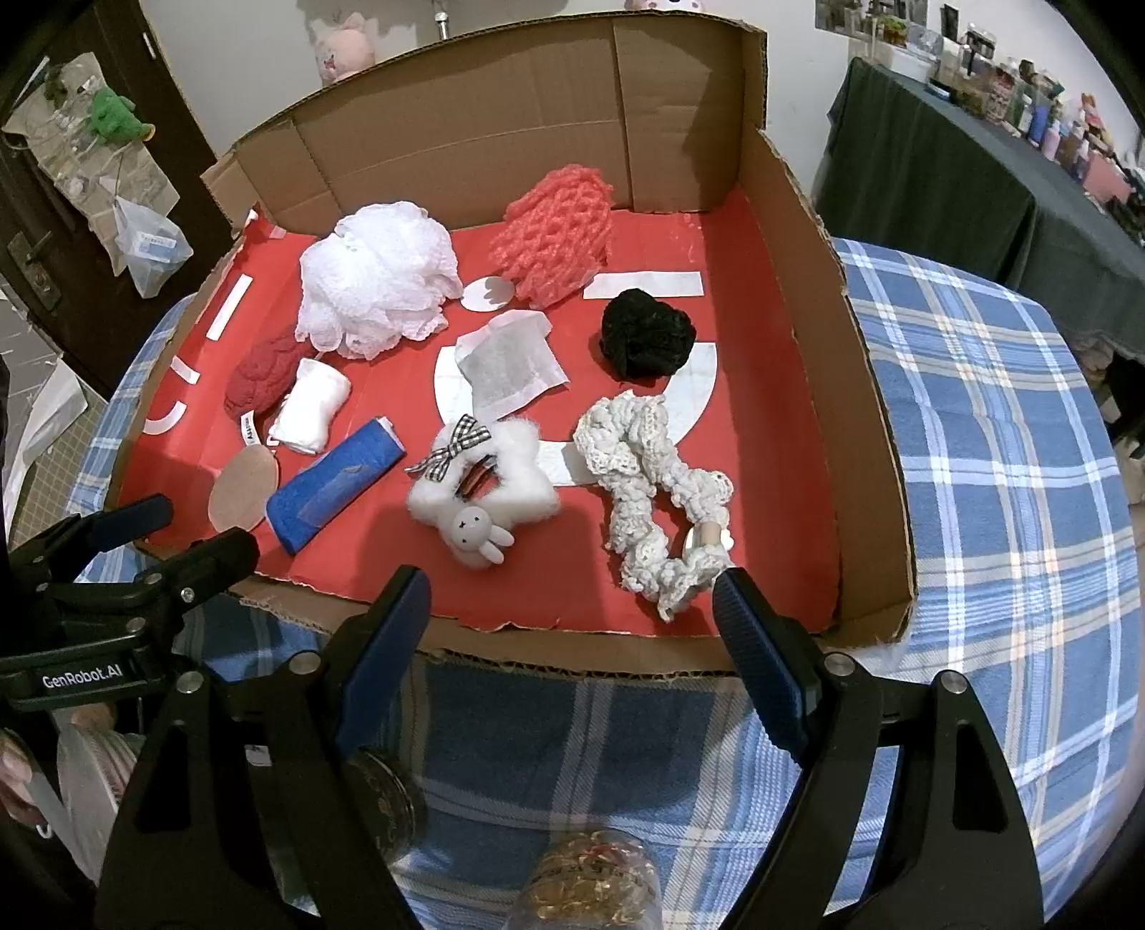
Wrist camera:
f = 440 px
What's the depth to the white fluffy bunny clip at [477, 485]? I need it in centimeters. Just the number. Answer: 17.4
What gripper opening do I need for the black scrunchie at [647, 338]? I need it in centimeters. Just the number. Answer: 4.0
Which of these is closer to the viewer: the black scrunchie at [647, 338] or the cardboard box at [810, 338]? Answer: cardboard box
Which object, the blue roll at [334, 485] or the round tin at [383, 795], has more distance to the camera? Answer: blue roll
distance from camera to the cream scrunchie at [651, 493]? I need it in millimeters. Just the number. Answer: 156
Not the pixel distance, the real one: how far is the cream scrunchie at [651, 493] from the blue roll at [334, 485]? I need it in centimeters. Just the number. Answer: 13.4
